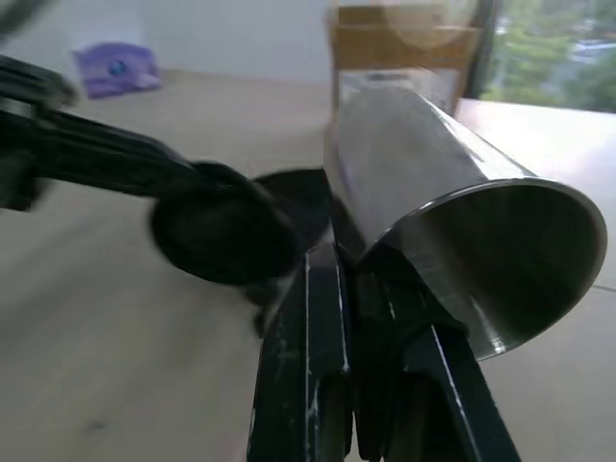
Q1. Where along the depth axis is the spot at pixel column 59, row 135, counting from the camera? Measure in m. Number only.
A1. 0.162

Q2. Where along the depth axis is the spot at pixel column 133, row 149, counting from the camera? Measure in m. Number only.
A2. 0.178

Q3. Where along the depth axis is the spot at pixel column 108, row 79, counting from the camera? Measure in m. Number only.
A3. 0.602

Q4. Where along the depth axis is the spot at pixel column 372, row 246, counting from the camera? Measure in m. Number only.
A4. 0.073

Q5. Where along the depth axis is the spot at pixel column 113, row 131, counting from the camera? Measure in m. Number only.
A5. 0.177

